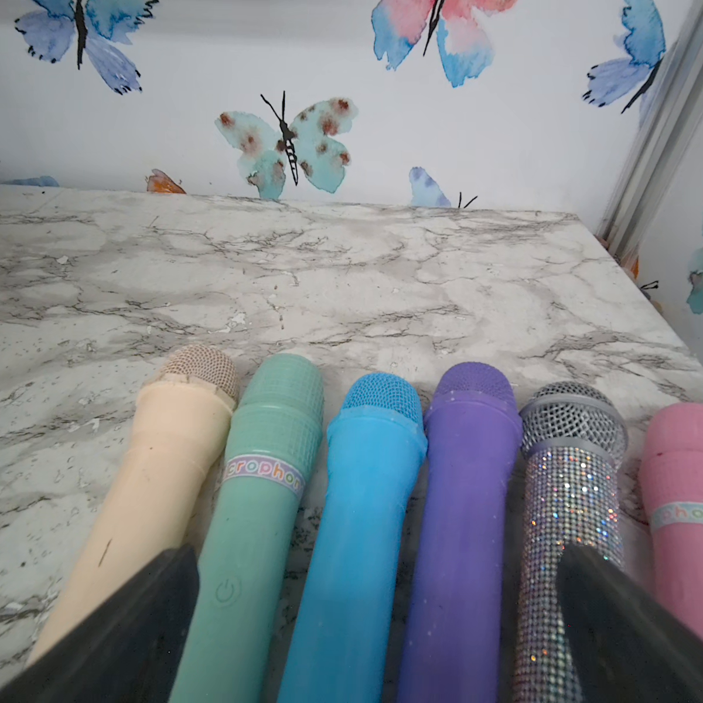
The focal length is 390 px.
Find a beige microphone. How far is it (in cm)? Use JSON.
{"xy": [166, 450], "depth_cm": 17.1}
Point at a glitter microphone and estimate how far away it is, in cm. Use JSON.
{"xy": [567, 487], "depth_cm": 17.0}
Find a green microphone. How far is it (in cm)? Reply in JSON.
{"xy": [270, 487], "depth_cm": 16.5}
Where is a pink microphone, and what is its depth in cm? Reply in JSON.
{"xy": [696, 487], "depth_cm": 17.3}
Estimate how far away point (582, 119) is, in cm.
40.6
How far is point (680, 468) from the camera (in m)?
0.182
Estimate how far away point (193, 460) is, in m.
0.177
